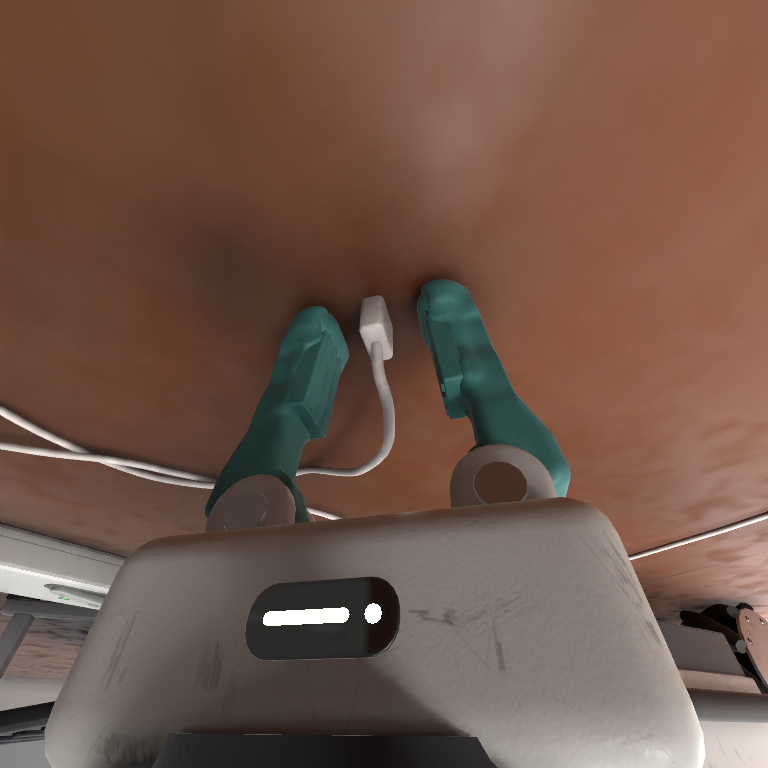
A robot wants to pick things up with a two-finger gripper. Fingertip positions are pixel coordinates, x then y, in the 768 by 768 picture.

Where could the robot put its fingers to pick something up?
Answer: [[338, 421], [398, 434]]

